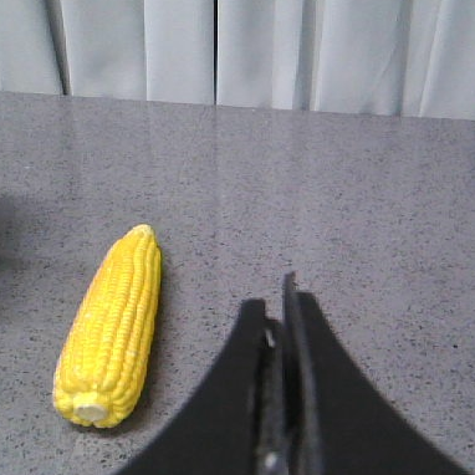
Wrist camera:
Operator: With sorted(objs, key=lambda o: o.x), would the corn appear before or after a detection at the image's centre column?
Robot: Before
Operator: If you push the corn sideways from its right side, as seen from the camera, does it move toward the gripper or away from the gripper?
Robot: Away from the gripper
